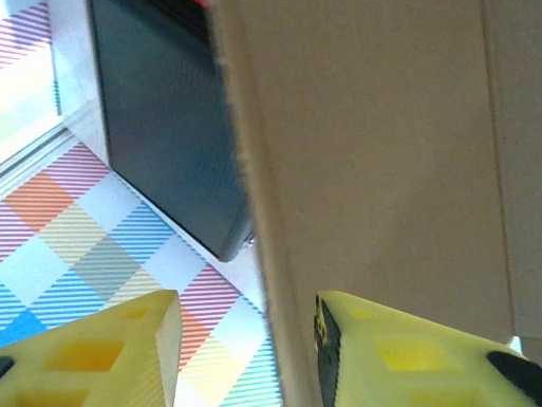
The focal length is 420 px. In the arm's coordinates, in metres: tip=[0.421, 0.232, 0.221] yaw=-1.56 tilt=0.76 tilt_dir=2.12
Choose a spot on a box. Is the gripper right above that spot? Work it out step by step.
Box: at (398, 37)
Where the gripper would land: (494, 3)
Error right in the image ≈ -0.021 m
Error up in the image ≈ 0.001 m
Image right, in the arm's axes = (cos(yaw), sin(yaw)) = (cos(-1.56), sin(-1.56)) = (0.011, -1.000)
Image up, in the arm's axes = (-sin(yaw), cos(yaw)) = (1.000, 0.011)
Move = error right * image right + error up * image up = -0.021 * (0.011, -1.000) + 0.001 * (1.000, 0.011) = (0.001, 0.021) m
Goal = tip + move = (0.421, 0.232) + (0.001, 0.021) = (0.422, 0.253) m
Length of the move = sqrt(0.001^2 + 0.021^2) = 0.021 m
Lined up (within 0.02 m)? 0.021 >= 0.02, so no
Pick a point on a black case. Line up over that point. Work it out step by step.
Black case: at (166, 116)
Where the gripper would land: (494, 3)
Error right in the image ≈ -0.198 m
Error up in the image ≈ -0.145 m
Image right, in the arm's axes = (cos(yaw), sin(yaw)) = (cos(-1.56), sin(-1.56)) = (0.011, -1.000)
Image up, in the arm's axes = (-sin(yaw), cos(yaw)) = (1.000, 0.011)
Move = error right * image right + error up * image up = -0.198 * (0.011, -1.000) + (-0.145) * (1.000, 0.011) = (-0.147, 0.196) m
Goal = tip + move = (0.421, 0.232) + (-0.147, 0.196) = (0.274, 0.428) m
Length of the move = sqrt((-0.147)^2 + 0.196^2) = 0.245 m
Lined up to begin with (within 0.02 m)? 0.245 >= 0.02, so no
